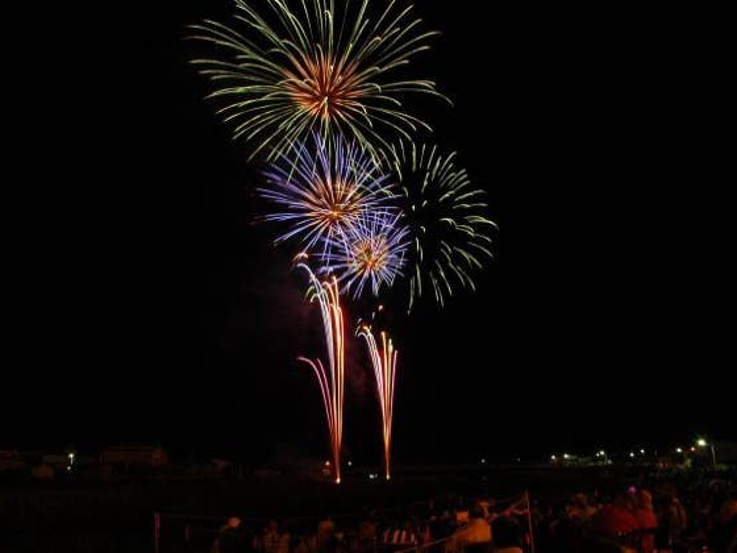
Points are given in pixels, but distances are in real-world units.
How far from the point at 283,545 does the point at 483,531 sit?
6.71 meters

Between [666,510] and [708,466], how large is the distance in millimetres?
54245

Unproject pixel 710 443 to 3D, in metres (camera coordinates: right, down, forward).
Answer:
(31.97, 15.57, 68.61)

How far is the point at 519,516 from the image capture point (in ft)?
44.6

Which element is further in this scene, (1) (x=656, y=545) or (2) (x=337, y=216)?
(2) (x=337, y=216)

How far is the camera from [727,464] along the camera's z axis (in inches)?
2395

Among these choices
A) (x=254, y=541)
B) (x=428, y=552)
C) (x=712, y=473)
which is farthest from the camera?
(x=712, y=473)

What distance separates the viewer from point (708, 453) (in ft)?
227

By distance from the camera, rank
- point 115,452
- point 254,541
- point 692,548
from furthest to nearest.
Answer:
1. point 115,452
2. point 254,541
3. point 692,548

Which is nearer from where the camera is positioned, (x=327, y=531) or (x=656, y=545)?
(x=656, y=545)

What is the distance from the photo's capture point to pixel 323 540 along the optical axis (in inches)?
550

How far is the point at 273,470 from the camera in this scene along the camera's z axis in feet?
158

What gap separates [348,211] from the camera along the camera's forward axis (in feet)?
80.3

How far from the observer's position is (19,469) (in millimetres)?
28471

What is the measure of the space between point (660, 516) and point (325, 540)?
6.24m

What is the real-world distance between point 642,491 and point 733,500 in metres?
2.24

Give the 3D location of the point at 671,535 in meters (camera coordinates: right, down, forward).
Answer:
(4.37, 3.72, 10.55)

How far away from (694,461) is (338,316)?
58.9 meters

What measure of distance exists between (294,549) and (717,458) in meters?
59.3

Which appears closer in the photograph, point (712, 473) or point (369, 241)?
point (369, 241)

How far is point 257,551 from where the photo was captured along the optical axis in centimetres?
1481

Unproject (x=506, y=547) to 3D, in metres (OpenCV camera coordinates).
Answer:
(1.47, 2.88, 7.80)

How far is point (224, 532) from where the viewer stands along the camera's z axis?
14.3m
